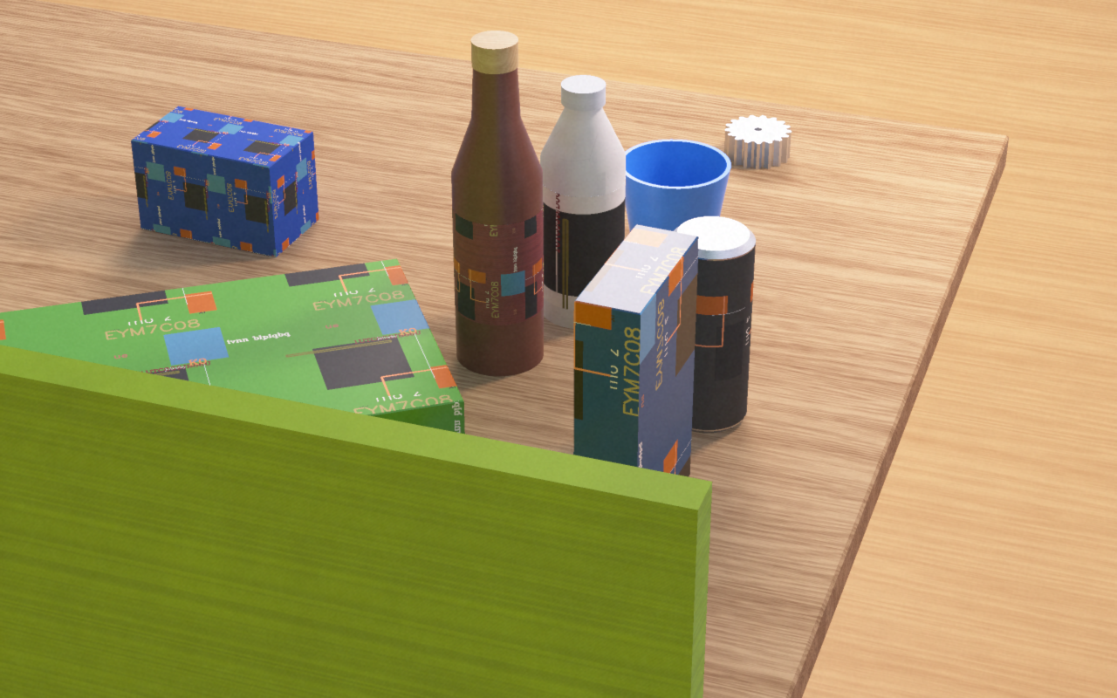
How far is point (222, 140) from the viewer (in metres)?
1.589

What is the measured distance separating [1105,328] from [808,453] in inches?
58.08

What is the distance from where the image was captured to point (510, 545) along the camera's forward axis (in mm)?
845

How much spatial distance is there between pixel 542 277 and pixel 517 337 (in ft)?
0.142

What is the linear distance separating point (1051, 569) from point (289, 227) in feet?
3.488

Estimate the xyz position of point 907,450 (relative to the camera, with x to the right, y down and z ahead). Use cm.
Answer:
(40.5, 11.8, 249.6)

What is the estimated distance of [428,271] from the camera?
1.572 meters

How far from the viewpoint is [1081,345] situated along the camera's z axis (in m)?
2.699

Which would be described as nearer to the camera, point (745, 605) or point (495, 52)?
point (745, 605)

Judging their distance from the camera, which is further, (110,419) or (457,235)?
(457,235)

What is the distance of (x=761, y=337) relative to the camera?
149.0 cm

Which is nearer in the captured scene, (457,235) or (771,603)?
(771,603)

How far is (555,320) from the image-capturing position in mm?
1504

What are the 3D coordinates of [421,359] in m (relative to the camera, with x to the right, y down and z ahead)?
(-0.087, 0.007, 1.362)

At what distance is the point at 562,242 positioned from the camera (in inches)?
57.82

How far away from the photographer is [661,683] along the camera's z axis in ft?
2.803

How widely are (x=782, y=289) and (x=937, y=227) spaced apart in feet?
0.521
